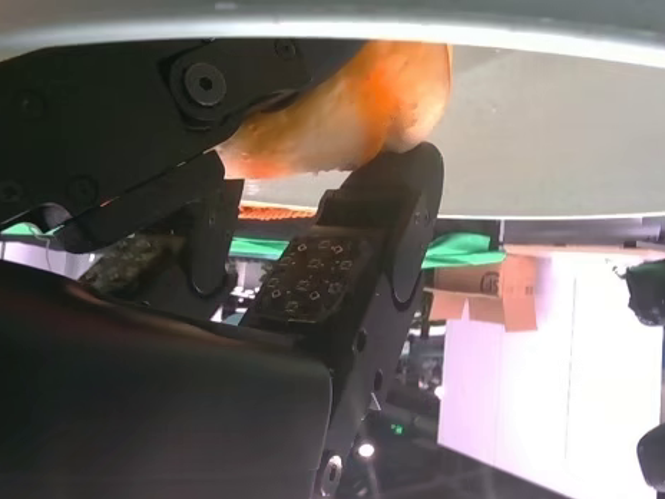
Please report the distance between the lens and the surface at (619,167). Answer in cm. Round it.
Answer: 19
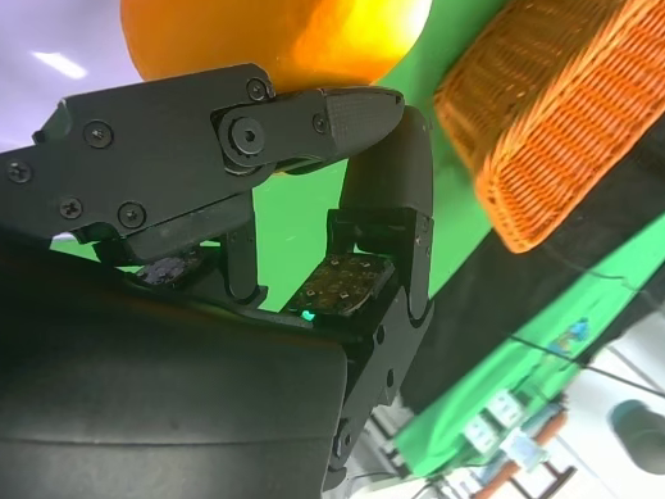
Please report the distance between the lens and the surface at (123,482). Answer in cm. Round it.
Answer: 7
